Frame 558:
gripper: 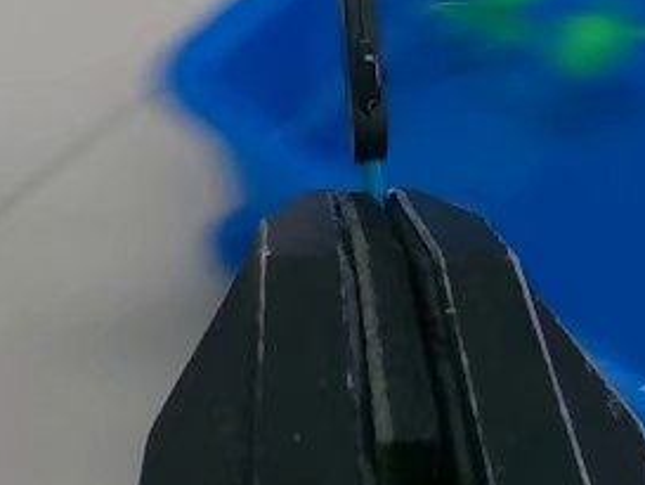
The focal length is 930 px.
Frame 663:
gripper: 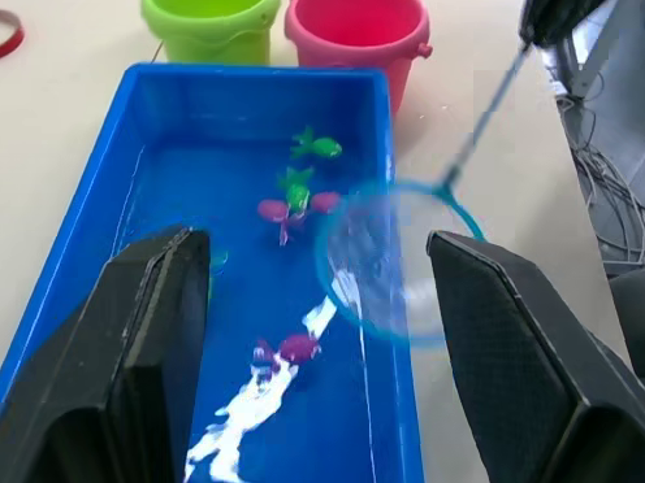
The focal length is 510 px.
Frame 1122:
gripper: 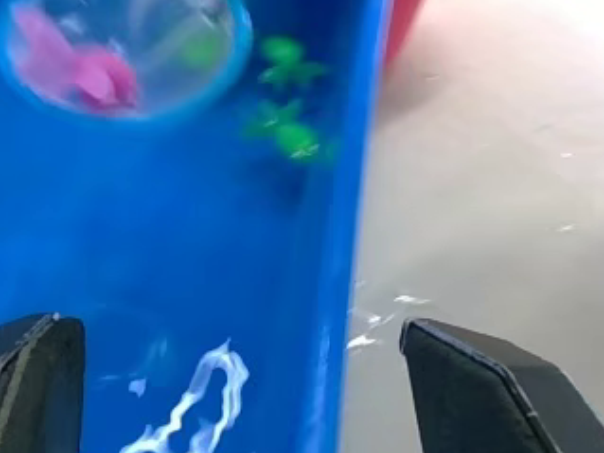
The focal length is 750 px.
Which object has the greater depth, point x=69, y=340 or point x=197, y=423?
point x=197, y=423

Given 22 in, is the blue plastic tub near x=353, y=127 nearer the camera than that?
Yes.

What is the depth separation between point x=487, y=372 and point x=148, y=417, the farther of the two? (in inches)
6.3

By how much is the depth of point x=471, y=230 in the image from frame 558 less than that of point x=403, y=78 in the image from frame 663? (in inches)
12.8

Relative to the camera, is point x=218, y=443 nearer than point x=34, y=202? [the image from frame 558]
Yes.

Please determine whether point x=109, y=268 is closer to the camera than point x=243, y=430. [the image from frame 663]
Yes.

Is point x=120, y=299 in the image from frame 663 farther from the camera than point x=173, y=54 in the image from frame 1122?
No.

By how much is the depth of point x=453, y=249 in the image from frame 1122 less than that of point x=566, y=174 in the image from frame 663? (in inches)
2.8

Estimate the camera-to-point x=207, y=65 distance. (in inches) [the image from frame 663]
14.7

